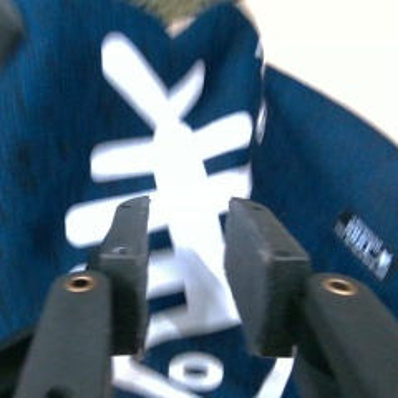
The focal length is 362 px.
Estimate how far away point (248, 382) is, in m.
0.187
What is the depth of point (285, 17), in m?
0.338
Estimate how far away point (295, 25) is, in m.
0.331
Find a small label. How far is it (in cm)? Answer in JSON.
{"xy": [365, 241], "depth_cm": 19.7}
